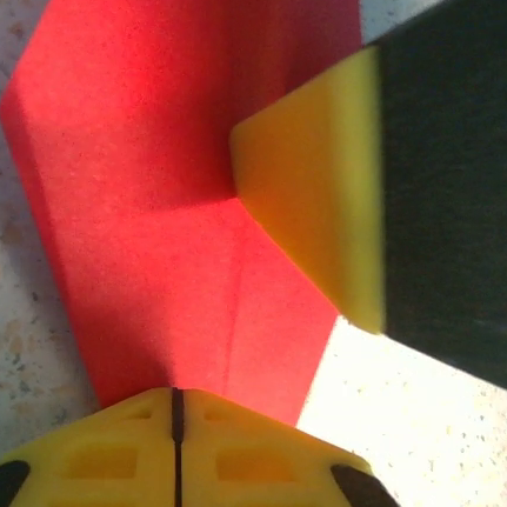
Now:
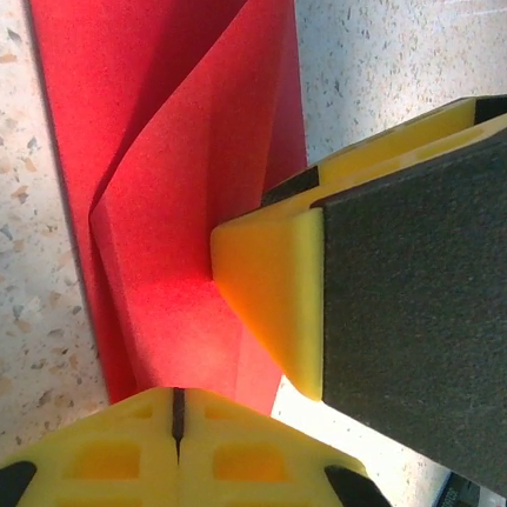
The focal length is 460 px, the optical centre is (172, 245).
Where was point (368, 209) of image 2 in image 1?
moved
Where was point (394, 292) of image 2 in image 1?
moved
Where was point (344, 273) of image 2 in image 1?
moved
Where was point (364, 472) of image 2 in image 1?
on the gripper
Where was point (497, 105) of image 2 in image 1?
out of view
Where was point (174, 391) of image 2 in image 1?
on the gripper
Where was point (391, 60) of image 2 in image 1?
out of view
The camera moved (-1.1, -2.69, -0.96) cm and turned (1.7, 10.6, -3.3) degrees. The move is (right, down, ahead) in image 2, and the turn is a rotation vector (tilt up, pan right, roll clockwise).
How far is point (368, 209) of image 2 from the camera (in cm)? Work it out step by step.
In image 1: it moved, so can't triangulate
Estimated depth ≈ 6.7 cm
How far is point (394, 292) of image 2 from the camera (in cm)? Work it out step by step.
In image 1: it moved, so can't triangulate
Estimated depth ≈ 6.9 cm
